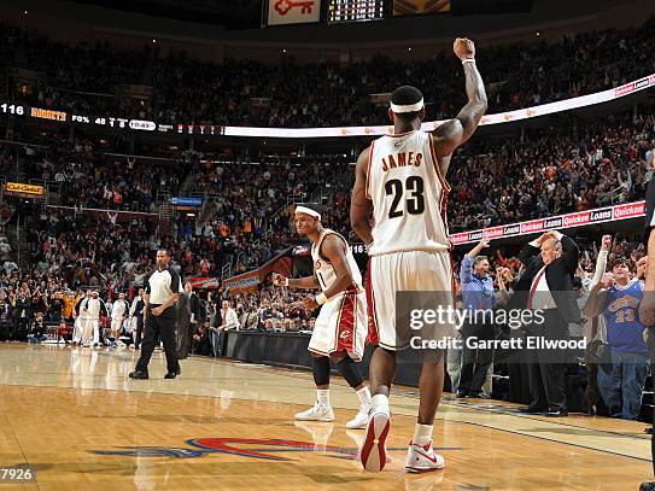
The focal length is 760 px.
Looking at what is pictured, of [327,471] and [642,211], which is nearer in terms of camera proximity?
[327,471]

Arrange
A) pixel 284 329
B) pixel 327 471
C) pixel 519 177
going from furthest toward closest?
pixel 519 177 → pixel 284 329 → pixel 327 471

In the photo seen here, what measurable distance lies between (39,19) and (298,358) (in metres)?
30.5

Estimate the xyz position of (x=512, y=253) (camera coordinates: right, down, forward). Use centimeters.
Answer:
(718, 33, 2964)

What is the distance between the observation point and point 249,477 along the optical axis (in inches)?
145

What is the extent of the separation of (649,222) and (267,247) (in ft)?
99.3

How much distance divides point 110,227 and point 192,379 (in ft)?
79.3

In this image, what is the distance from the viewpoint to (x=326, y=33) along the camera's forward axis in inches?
1626

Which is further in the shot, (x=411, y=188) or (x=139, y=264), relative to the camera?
(x=139, y=264)

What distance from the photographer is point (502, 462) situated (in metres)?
4.60

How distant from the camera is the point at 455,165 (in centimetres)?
3427

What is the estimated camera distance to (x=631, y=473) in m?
4.44

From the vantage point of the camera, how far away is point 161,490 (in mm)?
3240

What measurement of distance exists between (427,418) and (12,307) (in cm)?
2308

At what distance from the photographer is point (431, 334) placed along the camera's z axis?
13.8 feet

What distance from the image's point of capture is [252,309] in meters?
22.2

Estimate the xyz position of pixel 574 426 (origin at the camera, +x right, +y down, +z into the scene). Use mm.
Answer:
(2352, 1721, 7244)

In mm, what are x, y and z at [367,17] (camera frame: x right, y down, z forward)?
(1323, -7576, 25325)

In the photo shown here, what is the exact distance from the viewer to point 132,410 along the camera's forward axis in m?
6.54

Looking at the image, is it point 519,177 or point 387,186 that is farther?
point 519,177

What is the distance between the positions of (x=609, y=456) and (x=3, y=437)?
12.8 ft

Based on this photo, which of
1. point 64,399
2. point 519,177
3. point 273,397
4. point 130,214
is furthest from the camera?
point 130,214

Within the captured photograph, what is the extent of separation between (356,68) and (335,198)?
8643 millimetres
